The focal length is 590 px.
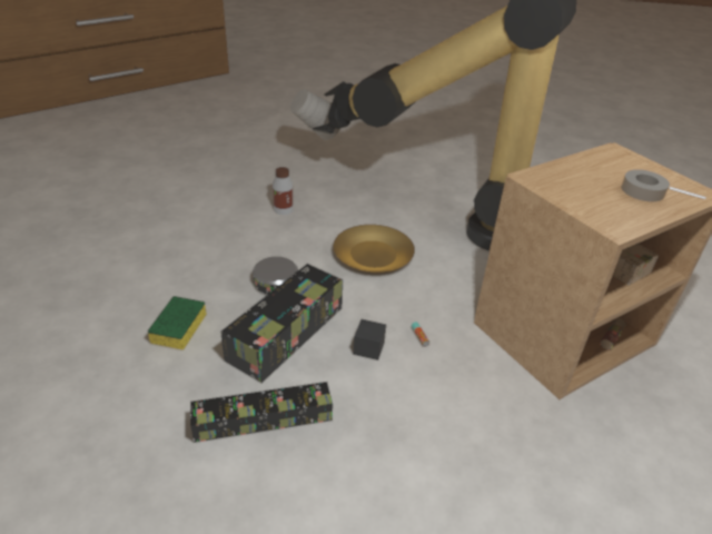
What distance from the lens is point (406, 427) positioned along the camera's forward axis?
86.9cm

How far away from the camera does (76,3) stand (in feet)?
5.266

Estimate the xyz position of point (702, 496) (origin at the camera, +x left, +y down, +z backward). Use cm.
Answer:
(-47.1, 31.2, -80.0)

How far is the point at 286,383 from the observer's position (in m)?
0.926

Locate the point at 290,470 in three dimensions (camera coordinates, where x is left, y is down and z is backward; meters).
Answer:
(0.089, 0.278, -0.804)

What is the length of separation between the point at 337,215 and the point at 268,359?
0.495 meters

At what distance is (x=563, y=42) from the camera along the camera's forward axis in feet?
8.097

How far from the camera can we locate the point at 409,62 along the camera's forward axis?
3.644 feet

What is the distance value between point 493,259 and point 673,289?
29.9 cm

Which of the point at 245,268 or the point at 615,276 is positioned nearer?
the point at 615,276

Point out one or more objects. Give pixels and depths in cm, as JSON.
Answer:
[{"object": "sponge", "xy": [177, 323], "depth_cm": 97.9}, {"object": "box", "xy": [282, 322], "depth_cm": 93.6}, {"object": "bottle", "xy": [283, 191], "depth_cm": 127.9}]

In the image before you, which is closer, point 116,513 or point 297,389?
point 116,513

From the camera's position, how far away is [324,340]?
3.296 feet

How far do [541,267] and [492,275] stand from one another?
11.4 cm

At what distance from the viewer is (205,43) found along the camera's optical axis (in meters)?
1.888

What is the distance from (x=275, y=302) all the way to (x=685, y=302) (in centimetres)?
78.5

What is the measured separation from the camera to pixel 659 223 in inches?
31.09

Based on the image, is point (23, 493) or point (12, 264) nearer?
point (23, 493)
